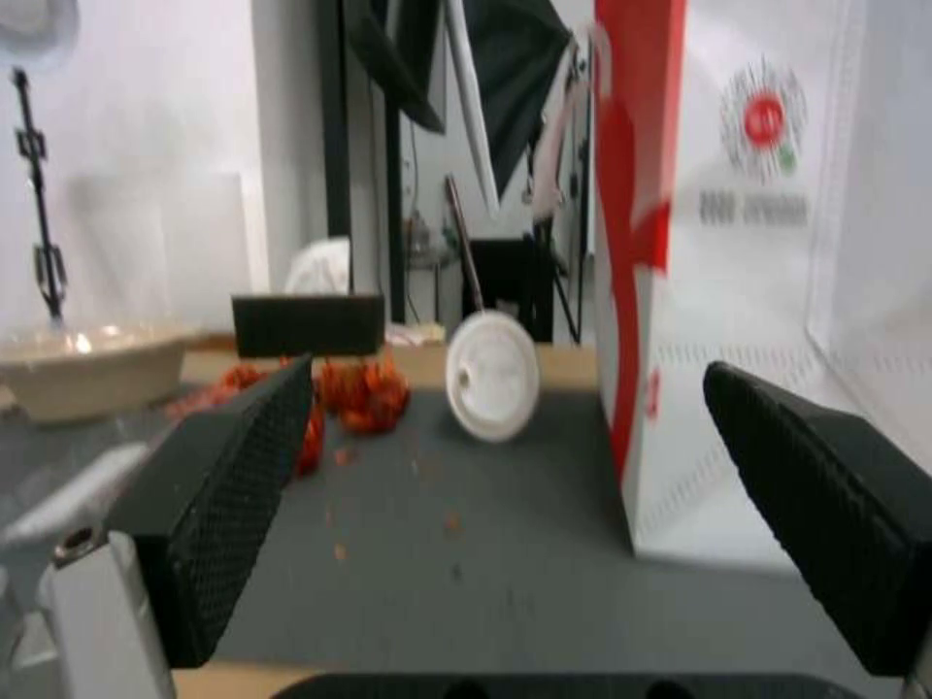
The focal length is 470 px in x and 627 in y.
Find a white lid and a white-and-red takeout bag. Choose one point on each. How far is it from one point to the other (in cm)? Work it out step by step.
White lid: at (493, 375), depth ~ 44.5 cm
White-and-red takeout bag: at (765, 171), depth ~ 24.2 cm
Difference in the image plane ~ 15.7 cm
Depth difference = 44.5 - 24.2 = 20.3 cm
Distance = sqrt(difference in the image plane**2 + depth difference**2) = sqrt(15.7**2 + 20.3**2) = 25.7 cm
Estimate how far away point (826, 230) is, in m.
0.24
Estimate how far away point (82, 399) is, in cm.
50.1
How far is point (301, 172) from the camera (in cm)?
97.2
